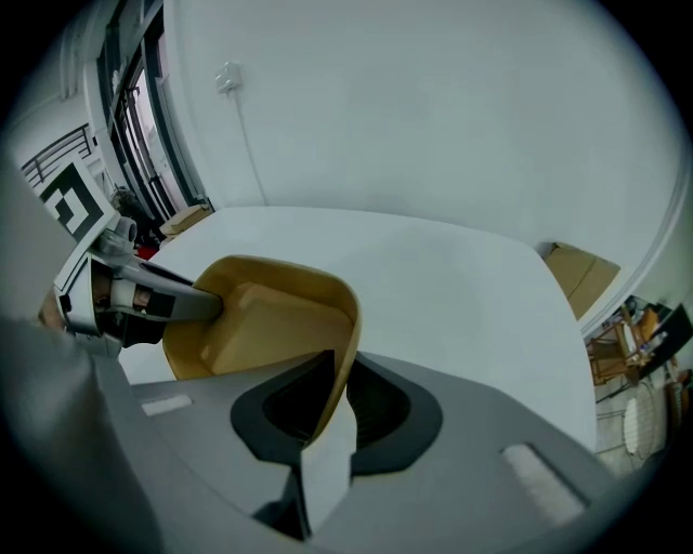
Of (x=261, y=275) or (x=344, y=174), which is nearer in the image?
(x=261, y=275)

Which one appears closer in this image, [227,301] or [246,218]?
[227,301]

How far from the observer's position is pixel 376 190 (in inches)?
17.16

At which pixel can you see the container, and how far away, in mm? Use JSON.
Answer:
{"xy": [272, 326], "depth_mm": 146}

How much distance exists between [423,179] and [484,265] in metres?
0.282

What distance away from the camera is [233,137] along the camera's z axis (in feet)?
1.384

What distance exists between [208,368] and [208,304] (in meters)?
0.070

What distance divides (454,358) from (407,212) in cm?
41.8

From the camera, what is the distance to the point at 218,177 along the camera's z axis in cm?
56.5

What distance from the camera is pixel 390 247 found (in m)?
0.277

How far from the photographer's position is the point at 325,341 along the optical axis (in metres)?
0.134

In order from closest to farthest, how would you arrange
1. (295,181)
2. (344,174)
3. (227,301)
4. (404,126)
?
(227,301), (404,126), (344,174), (295,181)

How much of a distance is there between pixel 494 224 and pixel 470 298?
372mm

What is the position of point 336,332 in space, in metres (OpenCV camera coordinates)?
(-0.007, 0.050, 0.135)

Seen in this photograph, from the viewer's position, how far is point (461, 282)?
7.77 inches

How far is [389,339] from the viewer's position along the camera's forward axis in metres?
0.162

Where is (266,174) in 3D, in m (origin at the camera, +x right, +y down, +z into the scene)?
(-0.280, -0.356, 0.502)

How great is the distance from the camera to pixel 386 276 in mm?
227
